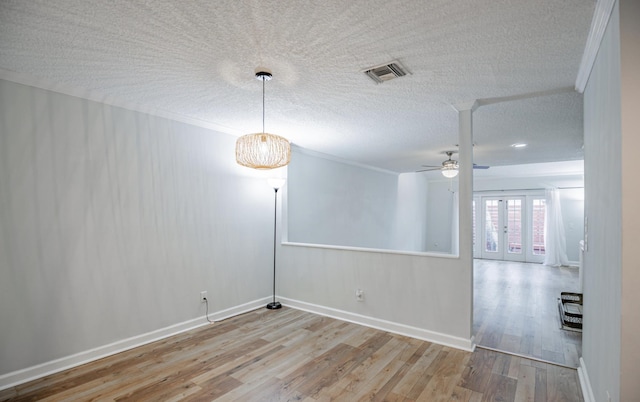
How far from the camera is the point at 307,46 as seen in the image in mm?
2033

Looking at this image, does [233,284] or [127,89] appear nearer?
[127,89]

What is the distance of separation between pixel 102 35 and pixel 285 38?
3.66 ft

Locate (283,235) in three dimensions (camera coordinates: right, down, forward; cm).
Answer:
(-55, 52, 474)

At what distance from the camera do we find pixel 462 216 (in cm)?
311

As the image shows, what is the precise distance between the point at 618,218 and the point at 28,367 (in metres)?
4.02

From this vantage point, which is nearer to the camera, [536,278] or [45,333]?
[45,333]

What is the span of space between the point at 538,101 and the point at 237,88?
2879 mm

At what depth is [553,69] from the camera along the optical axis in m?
2.36

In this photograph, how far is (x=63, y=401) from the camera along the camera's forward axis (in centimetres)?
222

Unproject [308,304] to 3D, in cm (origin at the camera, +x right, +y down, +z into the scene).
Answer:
(-16, 143, 430)

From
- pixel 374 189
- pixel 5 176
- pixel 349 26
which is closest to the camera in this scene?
pixel 349 26

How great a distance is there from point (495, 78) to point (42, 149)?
3.75 meters

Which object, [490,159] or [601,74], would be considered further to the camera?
[490,159]

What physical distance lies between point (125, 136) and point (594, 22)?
3.71 m

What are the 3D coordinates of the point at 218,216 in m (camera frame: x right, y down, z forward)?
(-1.27, 0.19, 3.90)

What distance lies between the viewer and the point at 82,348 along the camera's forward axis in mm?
2750

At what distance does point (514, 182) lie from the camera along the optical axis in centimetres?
907

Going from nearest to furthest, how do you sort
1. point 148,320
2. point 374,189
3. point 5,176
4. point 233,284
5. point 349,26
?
point 349,26 → point 5,176 → point 148,320 → point 233,284 → point 374,189

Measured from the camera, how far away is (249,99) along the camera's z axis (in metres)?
3.00

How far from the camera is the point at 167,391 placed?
7.74ft

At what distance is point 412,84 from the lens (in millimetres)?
2652

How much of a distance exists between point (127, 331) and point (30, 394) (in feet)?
2.67
